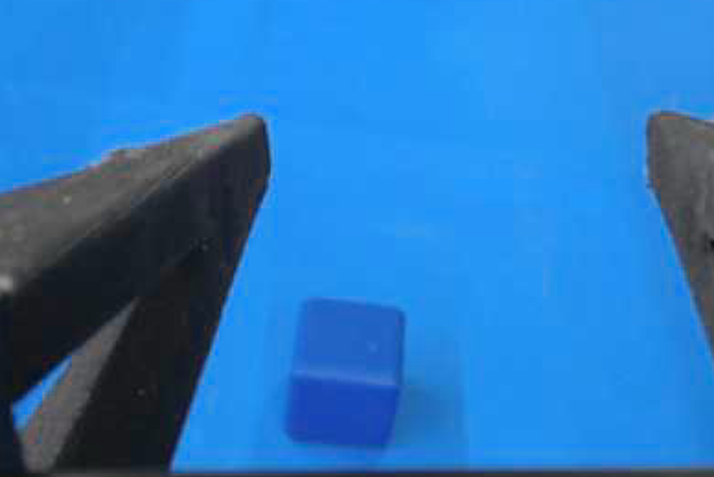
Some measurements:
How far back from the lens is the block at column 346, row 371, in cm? 40.8
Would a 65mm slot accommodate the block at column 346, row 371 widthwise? Yep.
